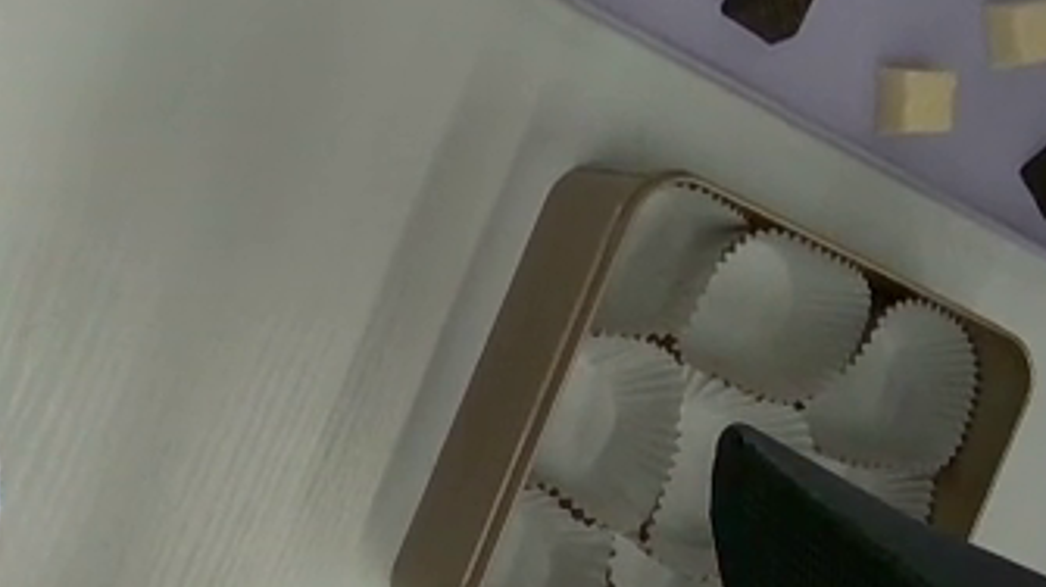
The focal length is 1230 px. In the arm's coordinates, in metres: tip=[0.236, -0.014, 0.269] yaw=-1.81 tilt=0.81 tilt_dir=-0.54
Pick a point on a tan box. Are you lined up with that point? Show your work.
Tan box: pixel (591, 210)
Going straight down, the gripper lands at: (111, 255)
Gap right in the picture ~ 0.154 m
Gap up in the picture ~ 0.013 m
Picture right, in the arm's axes = (cos(yaw), sin(yaw)) = (cos(-1.81), sin(-1.81)) = (-0.237, -0.972)
Picture up, in the arm's axes = (-sin(yaw), cos(yaw)) = (0.972, -0.237)
Move = gap right * picture right + gap up * picture up = 0.154 * (-0.237, -0.972) + 0.013 * (0.972, -0.237) = (-0.024, -0.153) m
Goal = tip + move = (0.236, -0.014) + (-0.024, -0.153) = (0.212, -0.167) m
Length of the move = sqrt((-0.024)**2 + (-0.153)**2) = 0.155 m
Lined up (within 0.02 m)? 0.155 >= 0.02, so no
